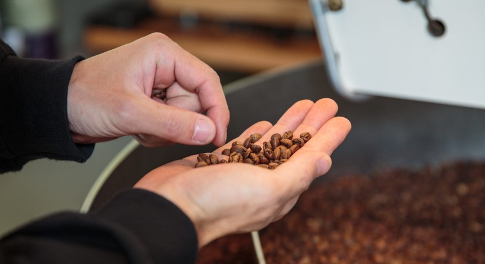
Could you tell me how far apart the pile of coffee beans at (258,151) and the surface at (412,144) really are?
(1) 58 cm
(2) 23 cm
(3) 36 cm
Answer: 3
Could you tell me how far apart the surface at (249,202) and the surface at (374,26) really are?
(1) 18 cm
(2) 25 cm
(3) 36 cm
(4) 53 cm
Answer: 2
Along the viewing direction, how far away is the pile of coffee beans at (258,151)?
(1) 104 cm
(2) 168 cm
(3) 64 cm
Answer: 3
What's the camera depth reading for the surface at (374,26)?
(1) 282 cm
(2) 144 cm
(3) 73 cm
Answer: 3
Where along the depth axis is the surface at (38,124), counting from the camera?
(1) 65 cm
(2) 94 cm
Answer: 1
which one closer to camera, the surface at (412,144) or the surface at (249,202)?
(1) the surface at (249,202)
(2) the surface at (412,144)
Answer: 1
